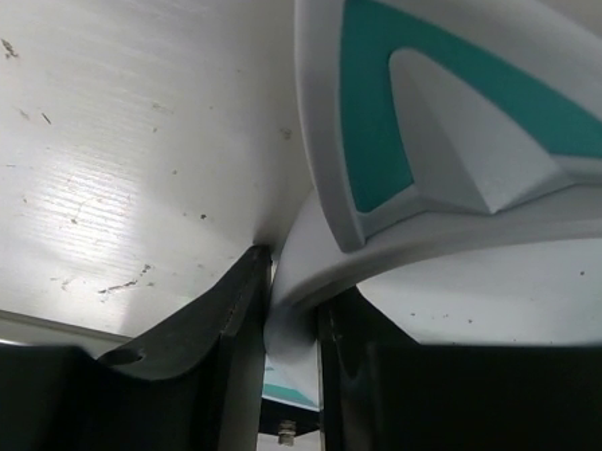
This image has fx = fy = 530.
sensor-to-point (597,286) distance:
14.4 cm
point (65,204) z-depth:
13.8 cm
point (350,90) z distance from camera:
8.8 cm
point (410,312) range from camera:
17.4 cm
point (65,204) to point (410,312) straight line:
10.9 cm
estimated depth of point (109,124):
10.5 cm
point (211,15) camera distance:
7.8 cm
